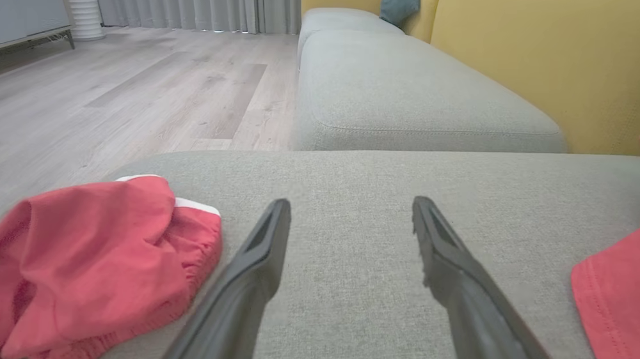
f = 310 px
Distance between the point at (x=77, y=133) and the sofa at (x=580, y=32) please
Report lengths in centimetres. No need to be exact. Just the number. 165
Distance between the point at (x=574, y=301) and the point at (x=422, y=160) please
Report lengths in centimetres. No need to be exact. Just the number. 23
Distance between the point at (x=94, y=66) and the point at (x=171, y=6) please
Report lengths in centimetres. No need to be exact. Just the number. 167
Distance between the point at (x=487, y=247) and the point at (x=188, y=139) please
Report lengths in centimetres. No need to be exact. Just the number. 121
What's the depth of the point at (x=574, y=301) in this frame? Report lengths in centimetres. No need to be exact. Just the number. 20
